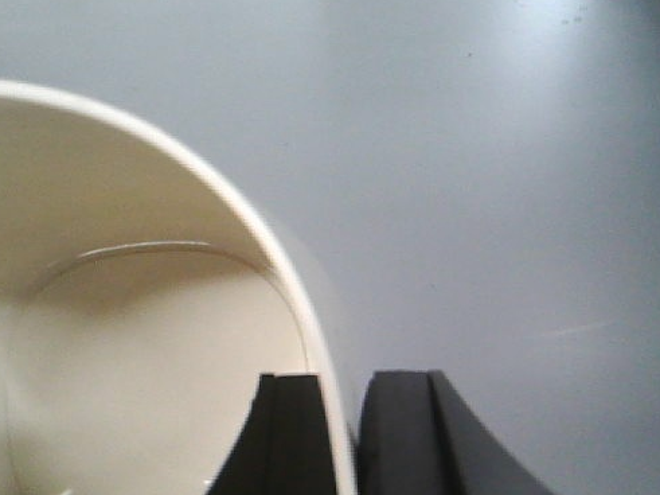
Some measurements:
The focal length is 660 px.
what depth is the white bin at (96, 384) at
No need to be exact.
Roughly 18 cm
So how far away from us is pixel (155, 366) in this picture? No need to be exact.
Roughly 18 cm
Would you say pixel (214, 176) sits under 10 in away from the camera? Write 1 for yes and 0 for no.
1
